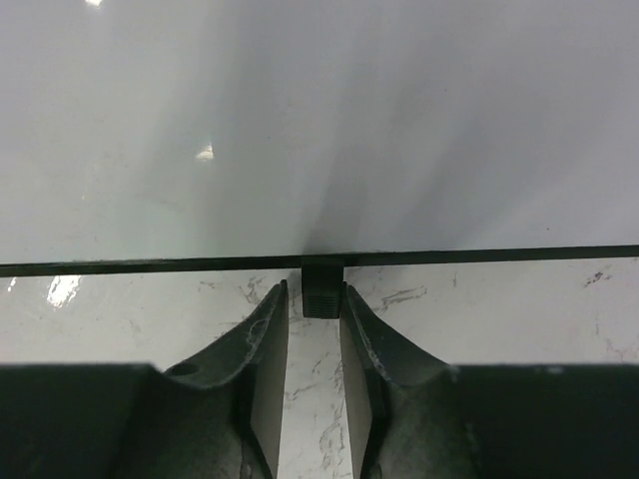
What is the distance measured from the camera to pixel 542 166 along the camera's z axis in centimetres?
15.4

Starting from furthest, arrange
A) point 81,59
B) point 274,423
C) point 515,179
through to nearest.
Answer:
point 515,179, point 81,59, point 274,423

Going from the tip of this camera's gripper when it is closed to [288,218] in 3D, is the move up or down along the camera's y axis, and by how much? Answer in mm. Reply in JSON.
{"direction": "up", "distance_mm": 29}

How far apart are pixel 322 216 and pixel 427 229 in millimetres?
42

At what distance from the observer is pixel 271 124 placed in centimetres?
14.3

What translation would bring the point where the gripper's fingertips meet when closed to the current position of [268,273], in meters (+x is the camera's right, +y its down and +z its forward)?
(-0.018, -0.008, 0.005)

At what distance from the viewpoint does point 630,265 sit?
166 mm

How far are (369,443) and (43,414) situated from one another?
0.055 metres

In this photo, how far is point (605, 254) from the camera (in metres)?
0.164

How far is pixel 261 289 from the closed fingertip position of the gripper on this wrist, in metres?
0.021

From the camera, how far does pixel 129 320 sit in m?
0.153

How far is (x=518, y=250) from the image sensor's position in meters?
0.161

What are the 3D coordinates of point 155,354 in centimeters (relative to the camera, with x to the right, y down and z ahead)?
(-6.5, 4.6, 15.6)

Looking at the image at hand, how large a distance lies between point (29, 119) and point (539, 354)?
22.3 centimetres

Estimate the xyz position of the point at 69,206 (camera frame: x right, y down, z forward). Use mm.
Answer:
(-91, -13, 142)

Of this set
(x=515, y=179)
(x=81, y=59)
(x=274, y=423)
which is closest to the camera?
(x=274, y=423)

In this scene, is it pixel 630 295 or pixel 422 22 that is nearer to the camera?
pixel 422 22

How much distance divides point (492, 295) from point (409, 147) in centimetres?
7.2

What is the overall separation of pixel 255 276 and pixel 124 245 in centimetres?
5.1

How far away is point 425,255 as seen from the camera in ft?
0.518

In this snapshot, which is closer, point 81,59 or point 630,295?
point 81,59

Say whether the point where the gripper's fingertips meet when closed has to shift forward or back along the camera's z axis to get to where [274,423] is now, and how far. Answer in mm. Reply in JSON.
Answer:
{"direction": "back", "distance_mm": 45}

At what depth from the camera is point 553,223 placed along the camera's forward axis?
15.9 cm

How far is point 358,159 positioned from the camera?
0.147 metres

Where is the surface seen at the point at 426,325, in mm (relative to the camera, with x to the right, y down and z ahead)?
(46, 36, 163)

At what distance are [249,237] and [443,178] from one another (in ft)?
0.258

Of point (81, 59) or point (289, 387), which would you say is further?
point (289, 387)
